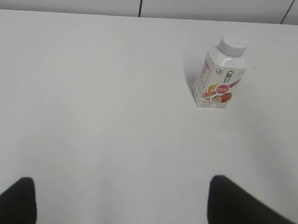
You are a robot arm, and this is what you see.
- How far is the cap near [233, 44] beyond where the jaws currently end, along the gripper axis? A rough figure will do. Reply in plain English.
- In the gripper's forward direction, the gap from the tips to the cap near [233, 44] measures 34 cm.
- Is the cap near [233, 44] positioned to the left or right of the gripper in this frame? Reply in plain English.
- From the hand's current position, the cap near [233, 44] is to the right.
